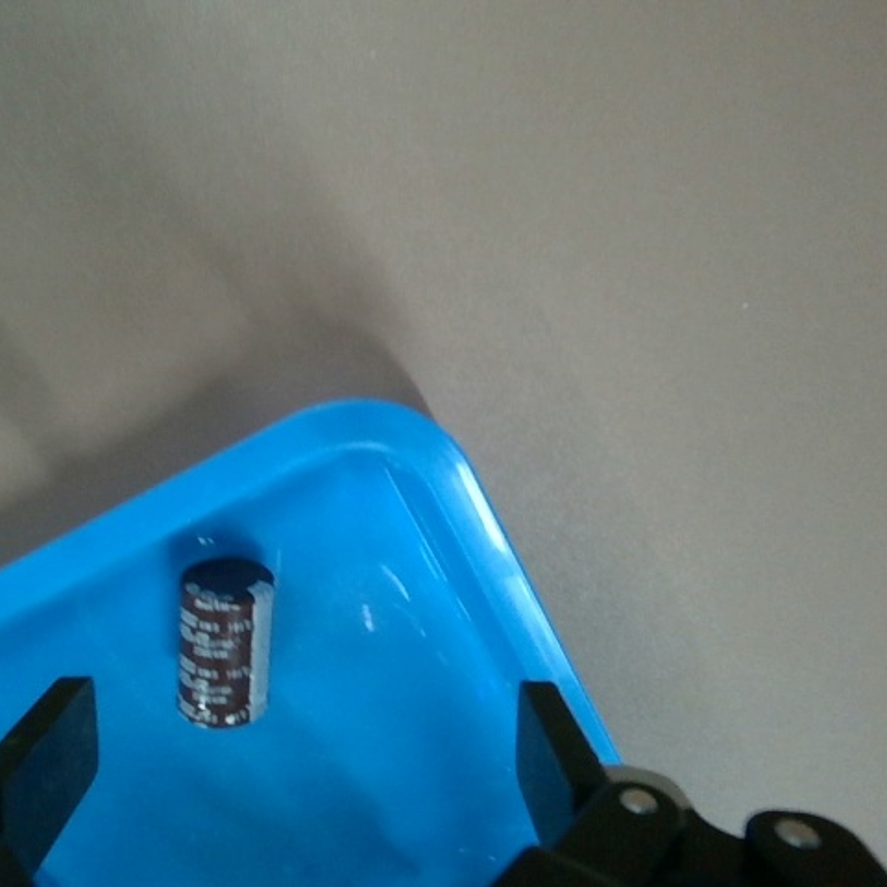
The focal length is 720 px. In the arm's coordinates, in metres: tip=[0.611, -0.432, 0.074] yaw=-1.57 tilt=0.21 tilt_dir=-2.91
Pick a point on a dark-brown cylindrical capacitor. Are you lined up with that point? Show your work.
Dark-brown cylindrical capacitor: at (228, 592)
Going straight down, the gripper lands at: (308, 573)
Offset right in the image ≈ -0.023 m
Offset up in the image ≈ 0.005 m, after correcting for the viewing angle (in raw pixels, the point is below the landing spot)
Image right, in the arm's axes = (cos(yaw), sin(yaw)) = (cos(-1.57), sin(-1.57)) = (0.001, -1.000)
Image up, in the arm's axes = (-sin(yaw), cos(yaw)) = (1.000, 0.001)
Move = offset right × image right + offset up × image up = -0.023 × (0.001, -1.000) + 0.005 × (1.000, 0.001) = (0.005, 0.023) m
Goal = tip + move = (0.611, -0.432) + (0.005, 0.023) = (0.616, -0.409) m
Distance to move = √(0.005² + 0.023²) = 0.024 m
Lined up (within 0.02 m)? 0.024 ≥ 0.02, so no
